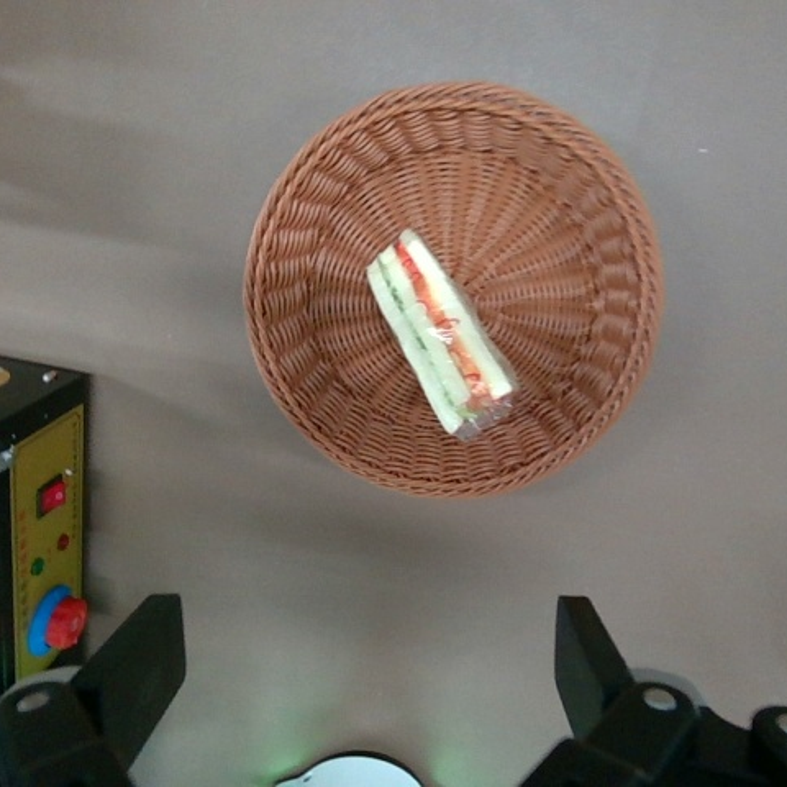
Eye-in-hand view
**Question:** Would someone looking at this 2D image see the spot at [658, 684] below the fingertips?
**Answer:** Yes.

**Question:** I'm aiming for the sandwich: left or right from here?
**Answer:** Right.

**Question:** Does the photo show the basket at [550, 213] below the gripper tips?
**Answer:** No.

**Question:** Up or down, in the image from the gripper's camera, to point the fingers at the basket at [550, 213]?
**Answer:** Up.

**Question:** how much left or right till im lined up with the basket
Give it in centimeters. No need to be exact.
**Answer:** Right by 11 cm.

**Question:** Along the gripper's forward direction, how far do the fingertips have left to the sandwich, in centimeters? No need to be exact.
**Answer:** Around 26 cm.

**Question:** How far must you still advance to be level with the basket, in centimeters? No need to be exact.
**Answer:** Around 33 cm.

